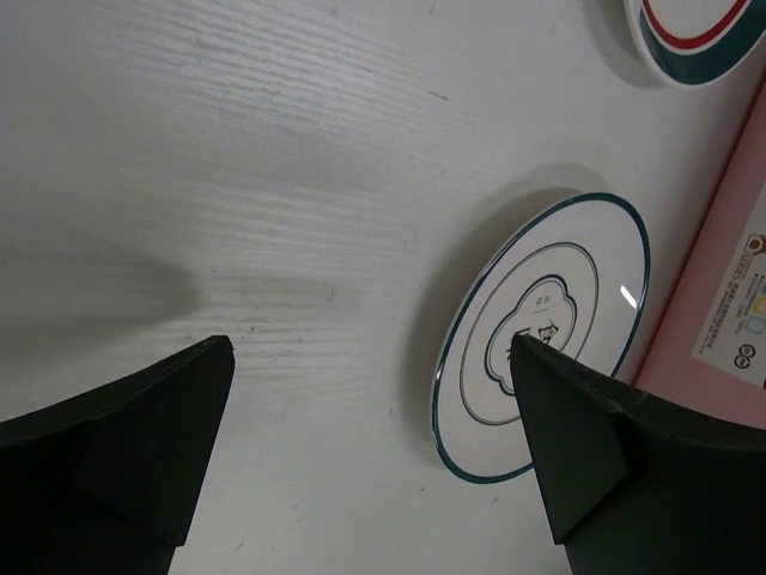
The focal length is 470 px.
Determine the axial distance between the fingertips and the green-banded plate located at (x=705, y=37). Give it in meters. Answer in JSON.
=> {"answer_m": 0.184}
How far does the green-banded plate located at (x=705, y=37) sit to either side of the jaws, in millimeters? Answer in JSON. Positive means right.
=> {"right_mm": 179}
